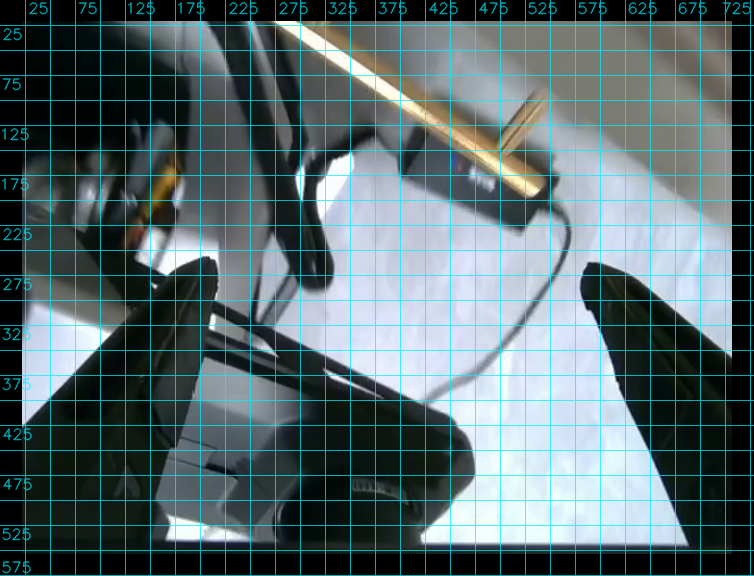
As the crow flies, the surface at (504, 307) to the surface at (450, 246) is 157 mm.
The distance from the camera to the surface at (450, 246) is 742 mm.
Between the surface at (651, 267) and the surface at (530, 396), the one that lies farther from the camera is the surface at (530, 396).
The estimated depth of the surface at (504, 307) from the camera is 813 mm.
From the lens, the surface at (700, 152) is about 127 mm away.
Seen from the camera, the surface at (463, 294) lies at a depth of 794 mm.
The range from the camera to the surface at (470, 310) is 816 mm.
